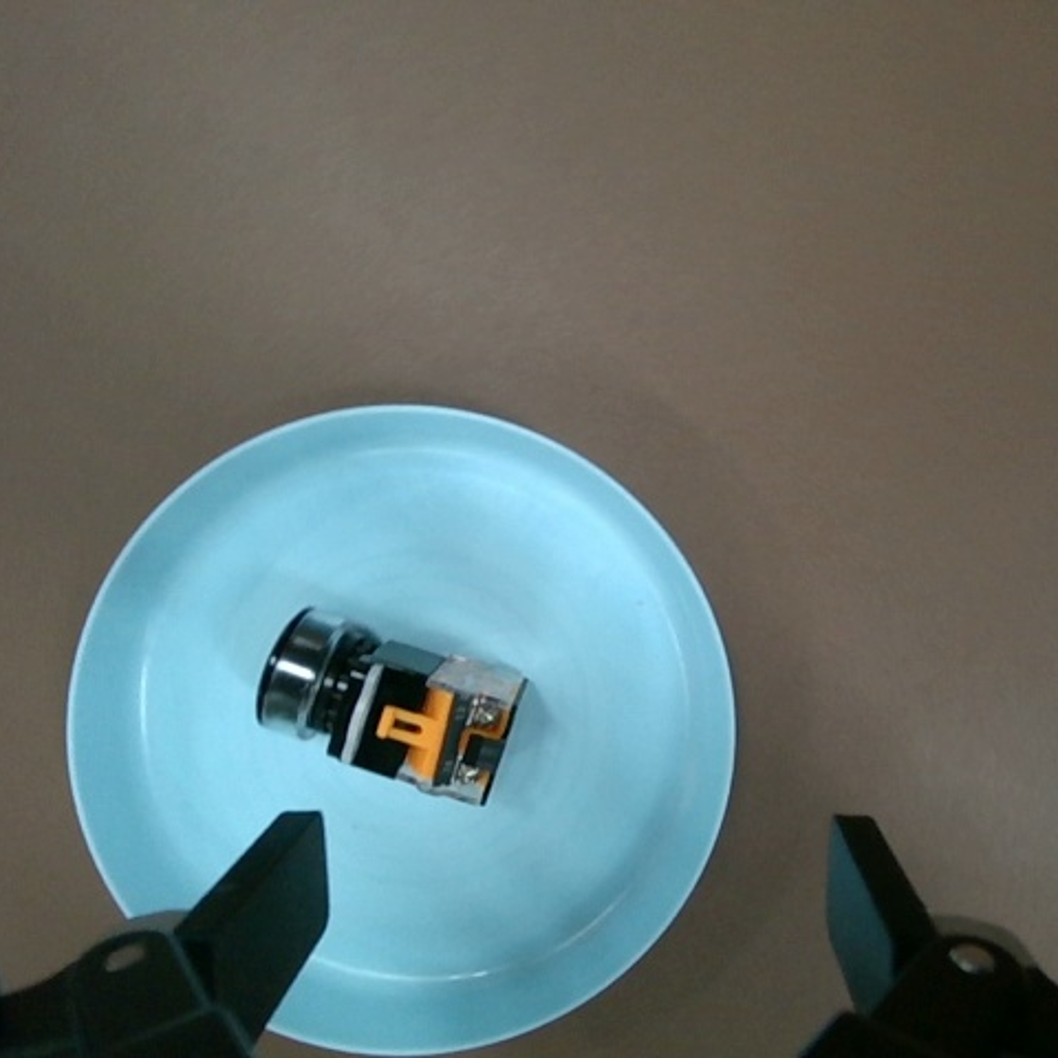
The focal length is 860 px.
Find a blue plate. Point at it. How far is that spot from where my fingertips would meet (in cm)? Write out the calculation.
Where the fingertips would meet: pixel (577, 861), depth ≈ 16.4 cm
Blue plate: pixel (472, 532), depth ≈ 25.3 cm
Forward = object depth - fingertip depth = 25.3 - 16.4 = 8.9 cm
Right of the fingertips ≈ -3.6 cm
Down from the fingertips ≈ -6.4 cm
Straight-line distance = sqrt(forward^2 + right^2 + down^2) = sqrt(8.9^2 + (-3.6)^2 + (-6.4)^2) = 11.5 cm
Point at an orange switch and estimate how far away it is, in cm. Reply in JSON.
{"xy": [393, 717], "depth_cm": 22.3}
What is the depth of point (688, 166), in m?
0.255
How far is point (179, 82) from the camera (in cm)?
24.5
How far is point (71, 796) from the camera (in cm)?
25.3
